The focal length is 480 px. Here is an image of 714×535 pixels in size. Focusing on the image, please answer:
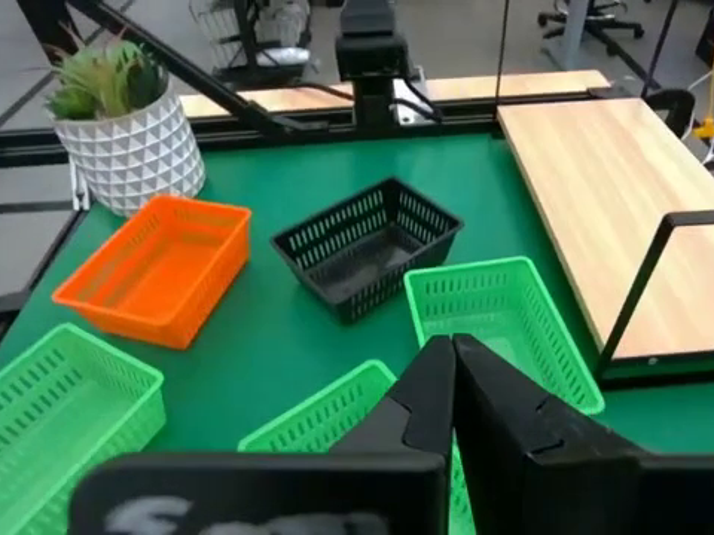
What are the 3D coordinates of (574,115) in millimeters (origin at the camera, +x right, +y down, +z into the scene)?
(275, -192, 586)

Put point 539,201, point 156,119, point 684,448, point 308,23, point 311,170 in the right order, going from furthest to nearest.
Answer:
1. point 308,23
2. point 311,170
3. point 156,119
4. point 539,201
5. point 684,448

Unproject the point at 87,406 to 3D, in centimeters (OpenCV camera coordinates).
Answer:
(-21.6, 11.2, 40.9)

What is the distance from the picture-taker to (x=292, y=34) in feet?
9.275

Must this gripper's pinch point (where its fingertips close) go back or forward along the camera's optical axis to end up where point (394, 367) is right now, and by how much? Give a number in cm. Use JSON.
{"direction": "forward", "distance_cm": 30.1}

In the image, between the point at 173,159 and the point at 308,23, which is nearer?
the point at 173,159

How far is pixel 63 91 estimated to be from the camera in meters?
0.519

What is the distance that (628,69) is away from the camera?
259.0 centimetres

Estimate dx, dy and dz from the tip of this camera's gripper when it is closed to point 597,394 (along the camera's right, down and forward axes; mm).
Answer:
(140, 65, 201)

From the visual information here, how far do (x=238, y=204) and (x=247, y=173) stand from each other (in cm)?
6.4

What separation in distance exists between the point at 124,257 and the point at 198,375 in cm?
14.7

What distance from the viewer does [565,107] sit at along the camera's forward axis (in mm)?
600

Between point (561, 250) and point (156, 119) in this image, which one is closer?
point (561, 250)

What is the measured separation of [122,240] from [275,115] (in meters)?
0.323

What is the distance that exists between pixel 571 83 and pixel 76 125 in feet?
2.233

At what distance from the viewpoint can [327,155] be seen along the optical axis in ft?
2.134

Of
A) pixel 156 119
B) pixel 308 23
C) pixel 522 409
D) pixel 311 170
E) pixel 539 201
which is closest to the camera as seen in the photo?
pixel 522 409

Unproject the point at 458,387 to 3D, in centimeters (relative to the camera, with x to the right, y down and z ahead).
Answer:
(1.8, 2.1, 8.3)

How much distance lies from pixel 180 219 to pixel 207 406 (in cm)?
21.2

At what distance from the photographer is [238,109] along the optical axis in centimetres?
64.5

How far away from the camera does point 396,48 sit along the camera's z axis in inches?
22.84

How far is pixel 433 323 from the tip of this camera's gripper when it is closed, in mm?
332

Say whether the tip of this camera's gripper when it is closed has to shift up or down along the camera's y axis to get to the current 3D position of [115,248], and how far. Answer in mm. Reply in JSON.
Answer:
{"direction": "up", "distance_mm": 37}

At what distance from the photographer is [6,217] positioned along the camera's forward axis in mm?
2203

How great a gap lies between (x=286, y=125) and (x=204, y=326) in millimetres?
321

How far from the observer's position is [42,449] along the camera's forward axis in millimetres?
384

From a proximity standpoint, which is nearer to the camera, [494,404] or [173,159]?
[494,404]
